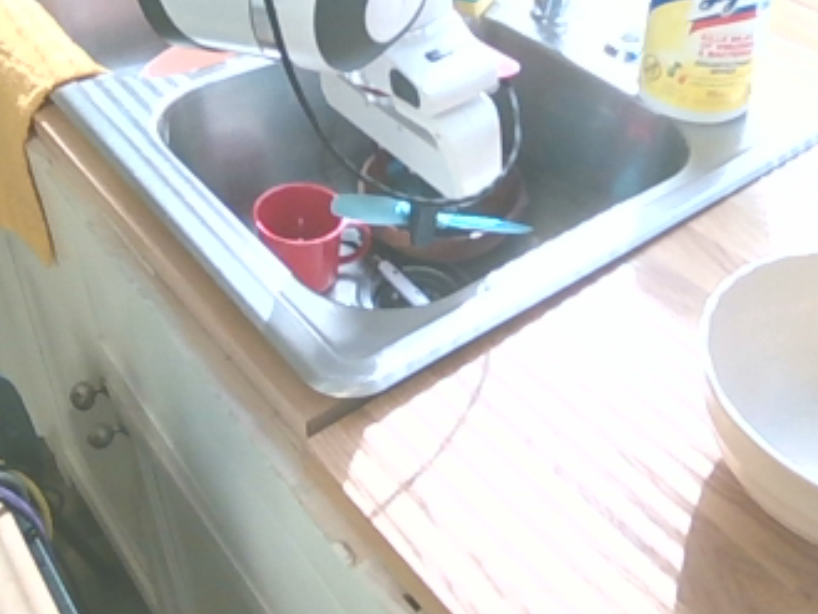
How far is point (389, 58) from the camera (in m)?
0.677
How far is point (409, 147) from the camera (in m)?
0.745
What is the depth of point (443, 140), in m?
0.678
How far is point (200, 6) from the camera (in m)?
0.608
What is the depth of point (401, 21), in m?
0.613
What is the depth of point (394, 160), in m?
0.797
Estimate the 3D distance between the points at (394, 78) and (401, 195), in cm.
16.4
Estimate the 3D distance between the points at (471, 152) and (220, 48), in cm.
18.7
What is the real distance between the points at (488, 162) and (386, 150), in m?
0.126
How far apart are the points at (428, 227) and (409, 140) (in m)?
0.108
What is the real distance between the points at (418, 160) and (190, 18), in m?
0.209
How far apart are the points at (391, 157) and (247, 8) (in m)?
0.239
